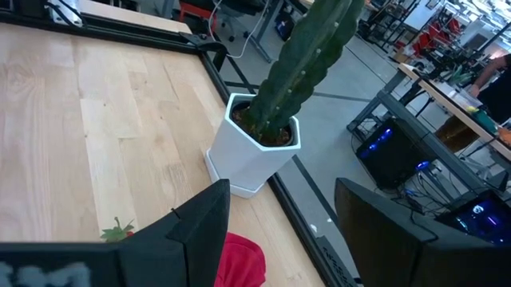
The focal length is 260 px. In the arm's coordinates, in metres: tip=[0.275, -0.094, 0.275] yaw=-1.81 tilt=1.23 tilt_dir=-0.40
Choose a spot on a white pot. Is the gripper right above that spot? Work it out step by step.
White pot: at (243, 162)
Where the gripper would land: below the picture
Error right in the picture ≈ 0.053 m
Error up in the picture ≈ 0.209 m
Picture right, in the arm's axes = (cos(yaw), sin(yaw)) = (cos(-1.81), sin(-1.81)) = (-0.237, -0.972)
Picture up, in the arm's axes = (-sin(yaw), cos(yaw)) = (0.972, -0.237)
Move = error right * picture right + error up * picture up = 0.053 * (-0.237, -0.972) + 0.209 * (0.972, -0.237) = (0.191, -0.101) m
Goal = tip + move = (0.275, -0.094) + (0.191, -0.101) = (0.466, -0.195) m
Distance to move = sqrt(0.191^2 + (-0.101)^2) = 0.216 m
Lined up (within 0.02 m)? 0.216 >= 0.02, so no
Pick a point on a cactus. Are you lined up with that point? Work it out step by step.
Cactus: at (325, 29)
Where the gripper would land: below the picture
Error right in the picture ≈ 0.069 m
Error up in the picture ≈ 0.250 m
Picture right, in the arm's axes = (cos(yaw), sin(yaw)) = (cos(-1.81), sin(-1.81)) = (-0.237, -0.972)
Picture up, in the arm's axes = (-sin(yaw), cos(yaw)) = (0.972, -0.237)
Move = error right * picture right + error up * picture up = 0.069 * (-0.237, -0.972) + 0.250 * (0.972, -0.237) = (0.227, -0.126) m
Goal = tip + move = (0.275, -0.094) + (0.227, -0.126) = (0.502, -0.220) m
Distance to move = sqrt(0.227^2 + (-0.126)^2) = 0.260 m
Lined up (within 0.02 m)? 0.260 >= 0.02, so no
